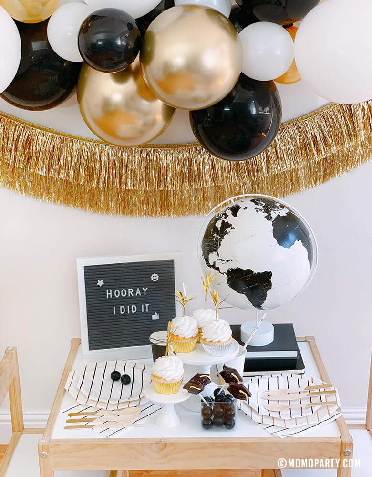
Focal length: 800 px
| 3D distance between the wooden fork at (108,413) and the black balloon at (240,120) | 0.80 meters |
| measured depth of the black balloon at (240,120) | 1.90 meters |
| the wooden fork at (108,413) depth | 2.00 meters |
